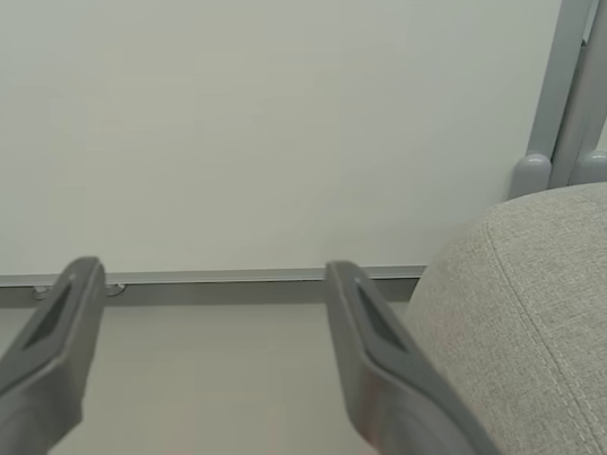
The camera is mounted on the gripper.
i need the depth for pixel (558,317)
Options: 55.6 centimetres | 32.4 centimetres
-> 32.4 centimetres
Range to pixel (339,207)?
Options: 71.3 centimetres | 43.0 centimetres
-> 71.3 centimetres
Of the two, pixel (34,357) and pixel (460,128), which is closest to the camera?
Options: pixel (34,357) | pixel (460,128)
-> pixel (34,357)
So how far away from us is pixel (274,437) in this picture?
Options: 345.5 centimetres | 195.8 centimetres | 110.9 centimetres | 62.9 centimetres
-> 62.9 centimetres
